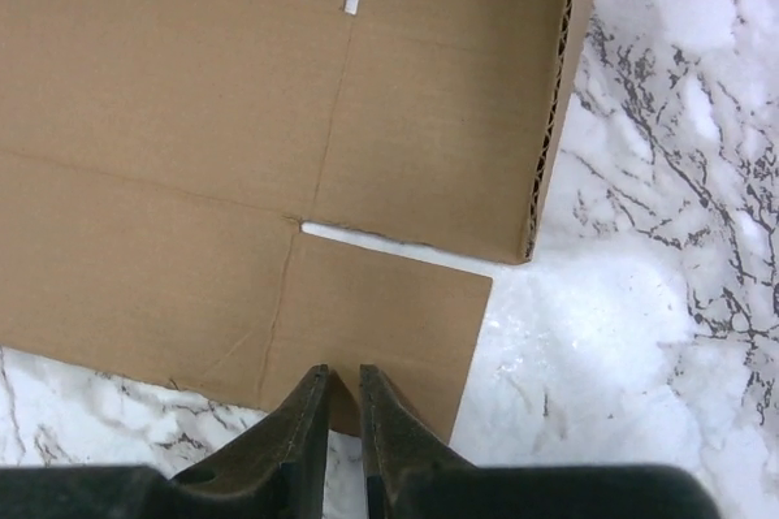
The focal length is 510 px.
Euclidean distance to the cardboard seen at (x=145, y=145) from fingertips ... 0.095 metres
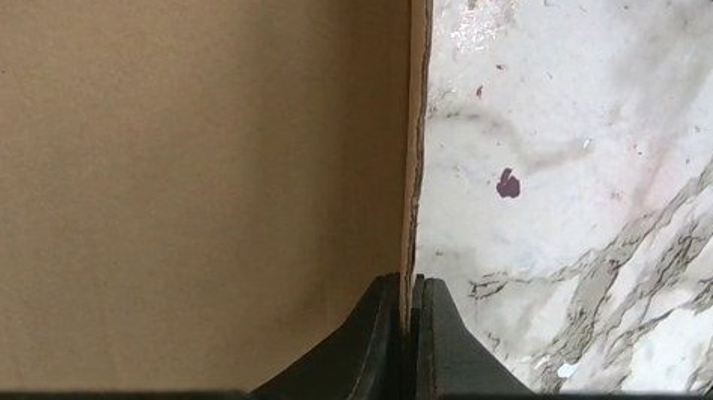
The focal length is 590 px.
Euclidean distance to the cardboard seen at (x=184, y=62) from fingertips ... 0.076 metres
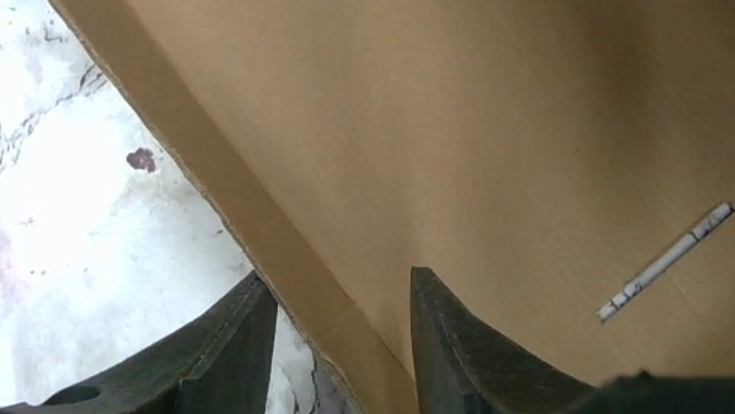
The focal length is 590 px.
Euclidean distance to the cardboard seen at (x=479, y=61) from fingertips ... 0.089 metres
